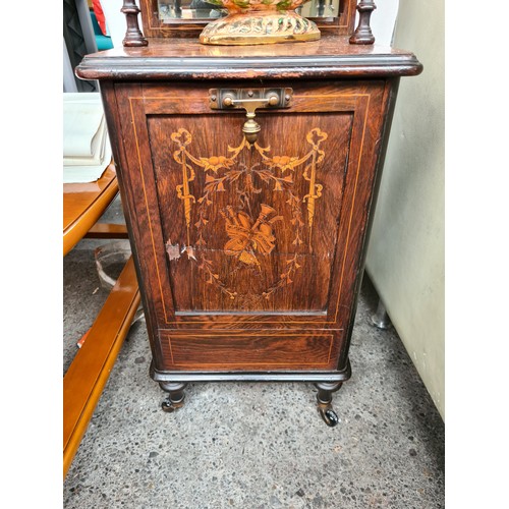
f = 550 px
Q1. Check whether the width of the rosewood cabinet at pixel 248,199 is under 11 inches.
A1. nope

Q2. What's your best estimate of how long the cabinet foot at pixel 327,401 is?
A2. 3.6 inches

